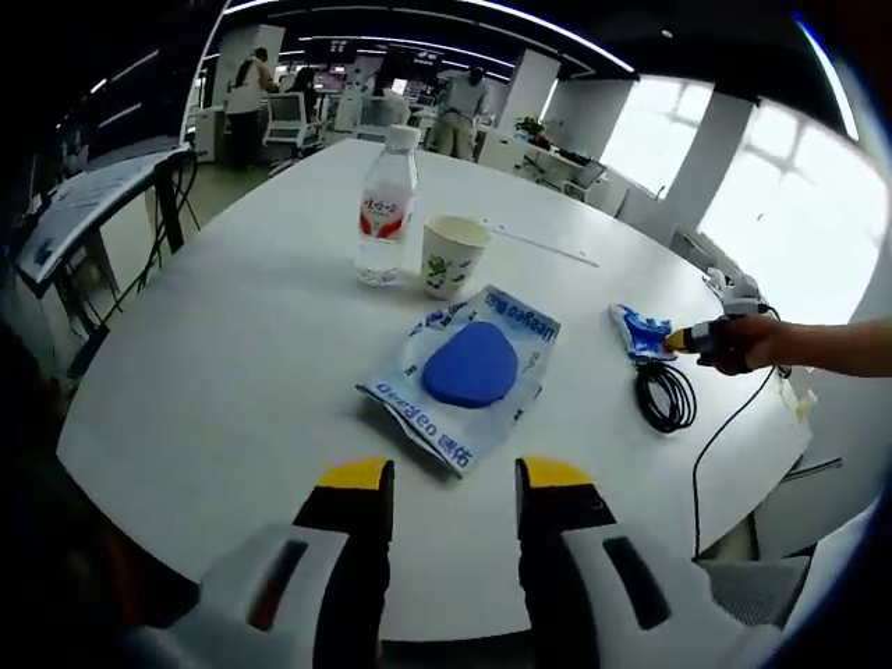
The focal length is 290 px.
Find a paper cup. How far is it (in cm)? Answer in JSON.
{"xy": [455, 255], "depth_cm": 29.1}
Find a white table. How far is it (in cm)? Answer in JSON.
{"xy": [223, 377], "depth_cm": 19.3}
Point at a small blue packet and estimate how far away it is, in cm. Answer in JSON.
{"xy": [637, 332], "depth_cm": 39.3}
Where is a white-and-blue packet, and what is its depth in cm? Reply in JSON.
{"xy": [435, 418], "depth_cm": 21.7}
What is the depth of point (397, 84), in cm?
220.6
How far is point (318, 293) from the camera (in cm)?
29.3
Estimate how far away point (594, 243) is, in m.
0.684
